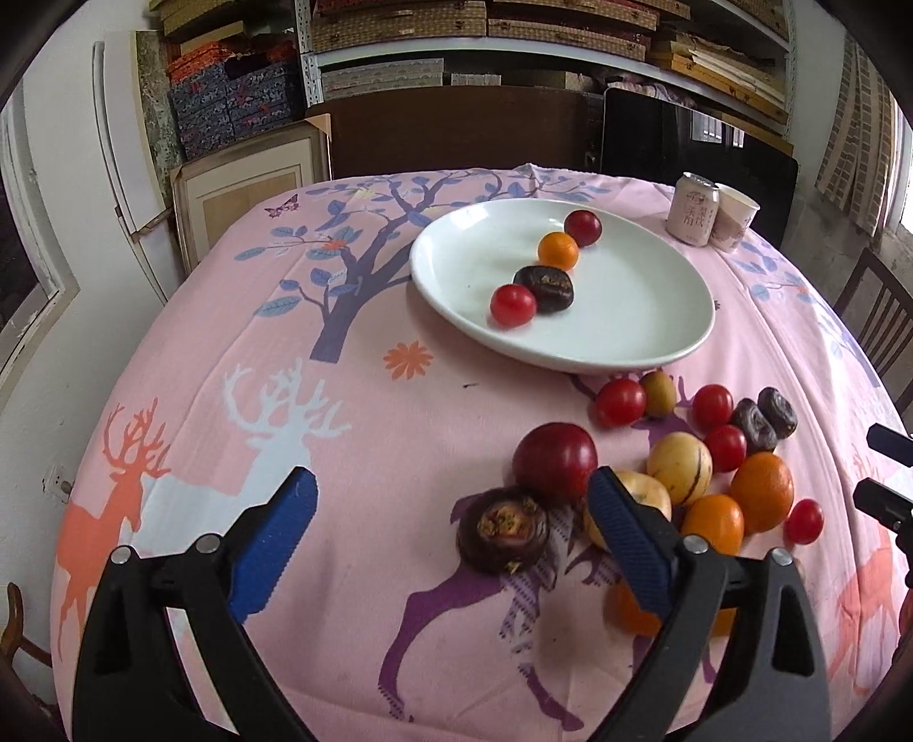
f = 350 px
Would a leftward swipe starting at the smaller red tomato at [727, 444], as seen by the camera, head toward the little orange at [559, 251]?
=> yes
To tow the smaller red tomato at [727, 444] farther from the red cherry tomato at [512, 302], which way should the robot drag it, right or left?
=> right
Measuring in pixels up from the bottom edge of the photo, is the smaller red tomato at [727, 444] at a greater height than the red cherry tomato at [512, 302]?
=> no
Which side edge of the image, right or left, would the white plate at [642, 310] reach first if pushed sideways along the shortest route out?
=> right
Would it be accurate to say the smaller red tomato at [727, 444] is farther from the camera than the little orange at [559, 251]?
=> no
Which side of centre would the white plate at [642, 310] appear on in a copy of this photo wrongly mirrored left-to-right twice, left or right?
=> right
